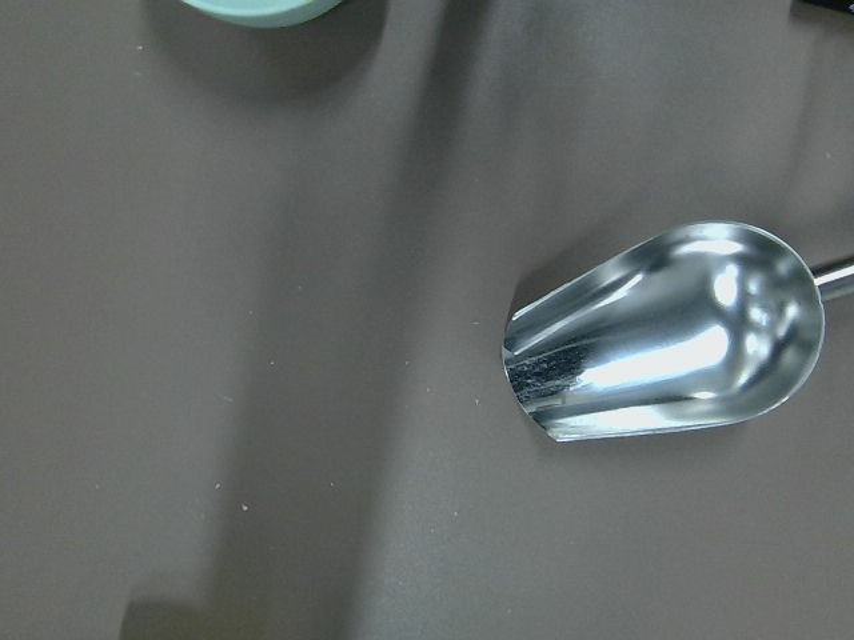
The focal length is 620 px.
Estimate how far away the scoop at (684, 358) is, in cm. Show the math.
True size: about 10.0 cm
Edge pixels: (667, 231), (694, 428)
Size in the image = sqrt((694 - 667)^2 + (428 - 231)^2) = 199 px
Distance from the camera = focal length * true size / size in the image = 620 * 10.0 / 199 = 31.2 cm
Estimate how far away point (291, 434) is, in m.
0.343
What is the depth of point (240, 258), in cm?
34.1
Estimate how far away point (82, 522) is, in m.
0.352
